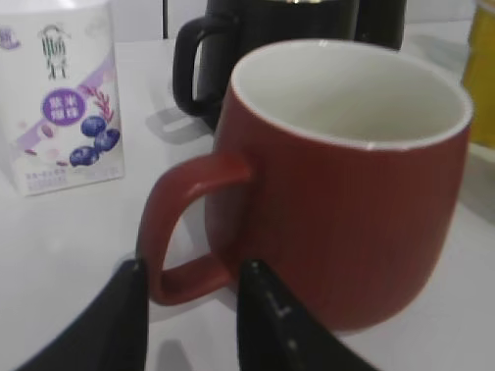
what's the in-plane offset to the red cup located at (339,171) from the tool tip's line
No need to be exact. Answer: 4 centimeters to the right and 2 centimeters up should do it.
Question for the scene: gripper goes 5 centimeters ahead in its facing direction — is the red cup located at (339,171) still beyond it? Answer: Nope
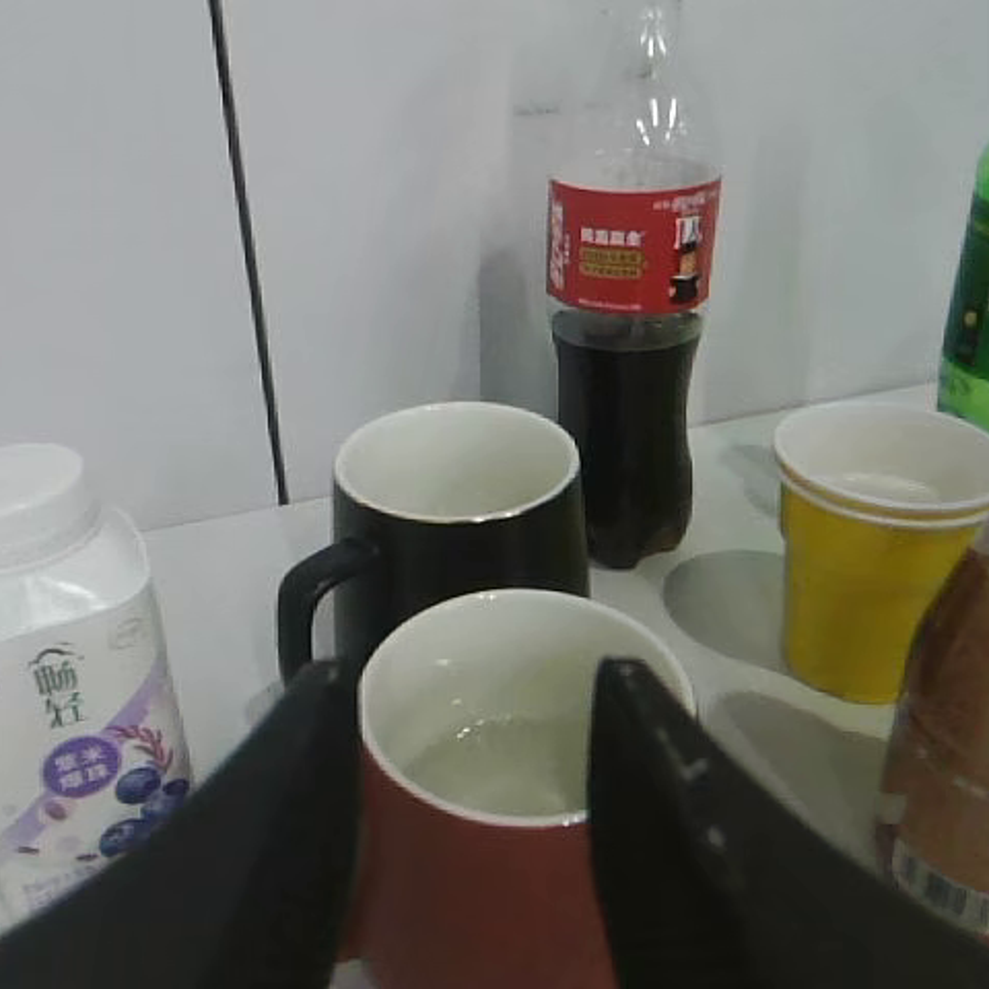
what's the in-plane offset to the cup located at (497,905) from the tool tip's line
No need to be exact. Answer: 1 centimeter to the right and 7 centimeters down should do it.
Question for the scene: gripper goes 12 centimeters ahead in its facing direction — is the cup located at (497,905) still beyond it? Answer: Nope
